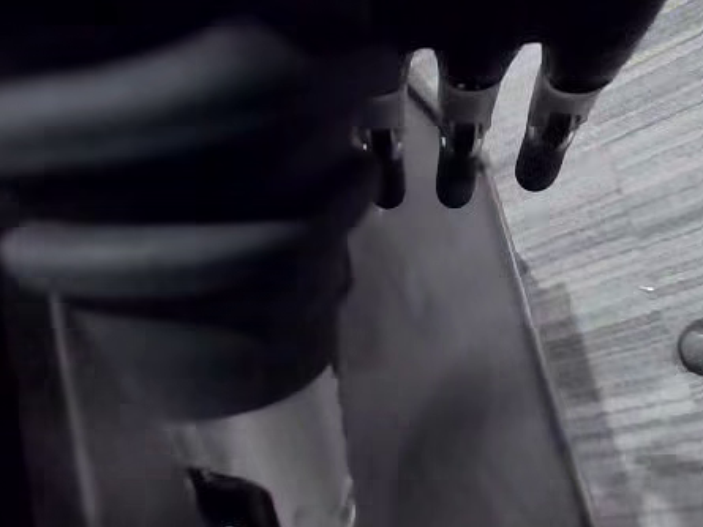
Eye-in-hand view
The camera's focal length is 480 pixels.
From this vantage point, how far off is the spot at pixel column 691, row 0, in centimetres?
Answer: 57.3
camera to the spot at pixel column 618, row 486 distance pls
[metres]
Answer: 0.510
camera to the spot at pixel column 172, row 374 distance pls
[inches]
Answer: 2.1
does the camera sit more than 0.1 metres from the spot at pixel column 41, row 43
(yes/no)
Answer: no
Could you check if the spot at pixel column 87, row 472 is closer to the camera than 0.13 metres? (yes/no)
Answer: yes
